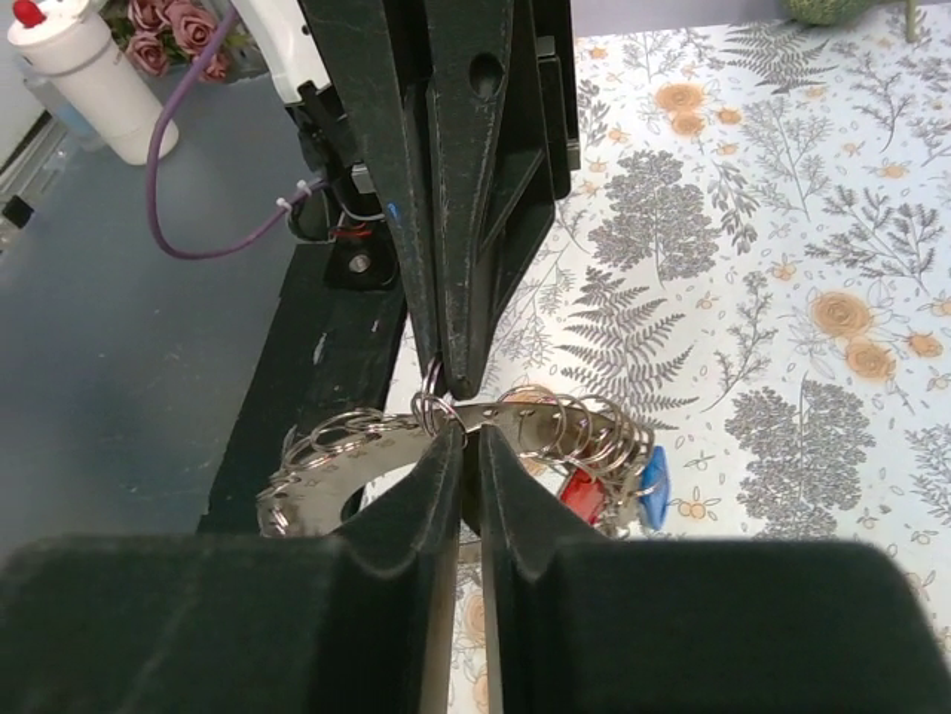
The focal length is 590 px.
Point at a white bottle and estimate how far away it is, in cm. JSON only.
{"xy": [67, 48], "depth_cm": 57.2}
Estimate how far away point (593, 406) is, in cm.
42.5
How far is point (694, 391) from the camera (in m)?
0.42
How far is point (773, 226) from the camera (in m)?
0.48
